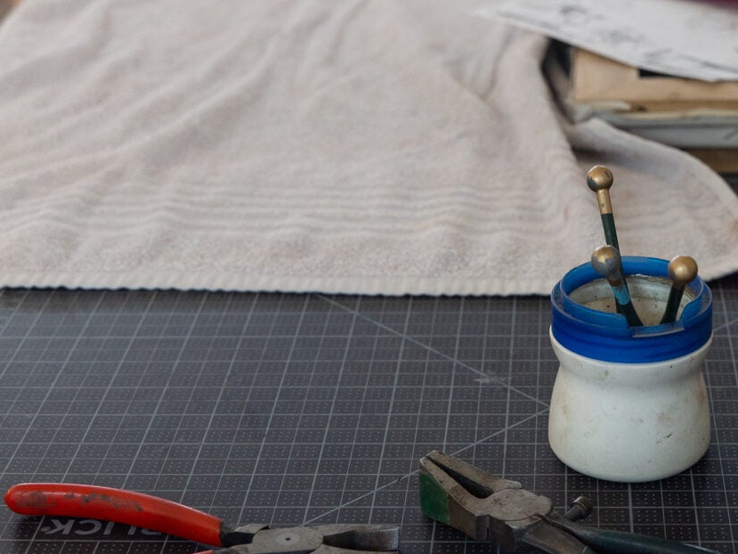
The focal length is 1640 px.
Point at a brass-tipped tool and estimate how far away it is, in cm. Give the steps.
Location: (604, 203)
Opposite edges: (596, 166), (619, 260)
Apparent size = √((619 - 596)² + (260 - 166)²) = 97 px
Actual size ≈ 4.3 cm
Distance from the camera = focal length × actual size / apparent size = 1640 × 4.3 / 97 = 72.7 cm
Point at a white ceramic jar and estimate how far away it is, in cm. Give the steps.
Location: (628, 378)
Opposite edges: (625, 257), (630, 479)
Apparent size = √((630 - 625)² + (479 - 257)²) = 222 px
Actual size ≈ 10.4 cm
Distance from the camera = focal length × actual size / apparent size = 1640 × 10.4 / 222 = 76.8 cm
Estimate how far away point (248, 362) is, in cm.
88.9
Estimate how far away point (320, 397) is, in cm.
85.8
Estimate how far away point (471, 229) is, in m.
1.011
